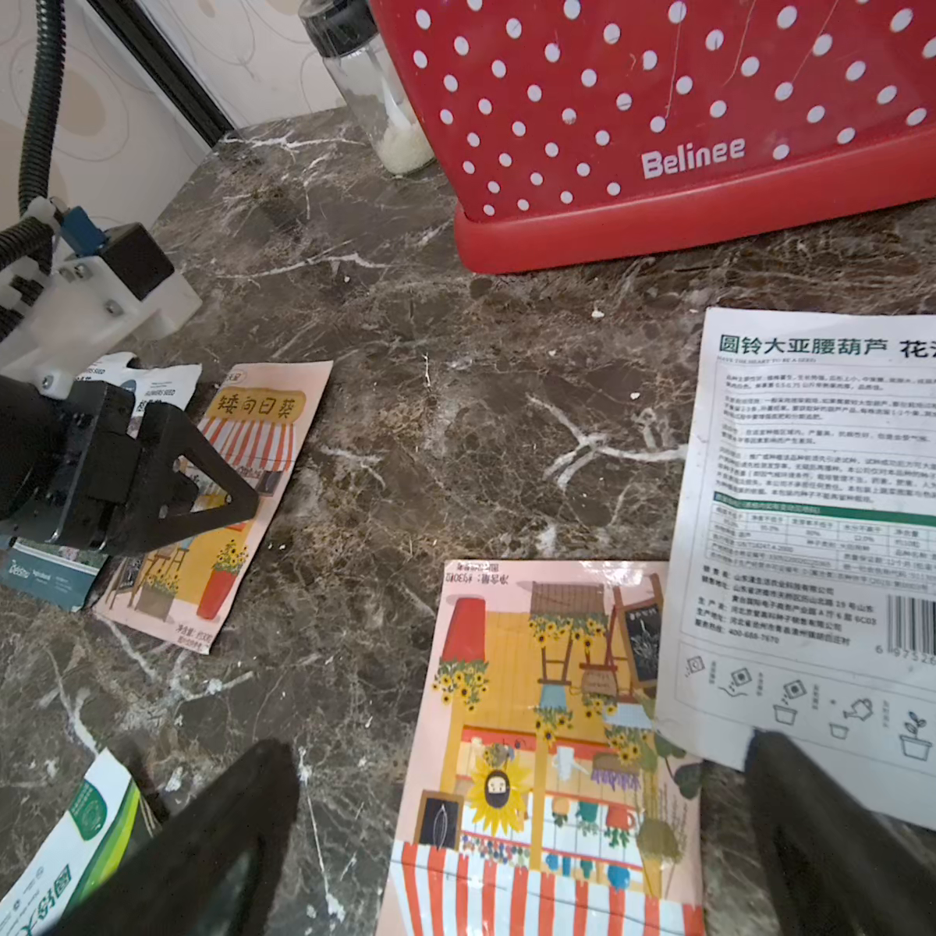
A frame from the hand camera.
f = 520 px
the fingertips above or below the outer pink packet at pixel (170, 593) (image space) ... Below
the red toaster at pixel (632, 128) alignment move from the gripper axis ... Right 0.047 m, up 0.108 m
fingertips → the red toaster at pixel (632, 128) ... 0.231 m
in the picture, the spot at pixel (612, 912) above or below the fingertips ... Below
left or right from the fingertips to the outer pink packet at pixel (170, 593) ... Left
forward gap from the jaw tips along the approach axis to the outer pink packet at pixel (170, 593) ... 0.174 m
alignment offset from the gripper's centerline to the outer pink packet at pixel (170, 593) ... Left 0.202 m, down 0.108 m
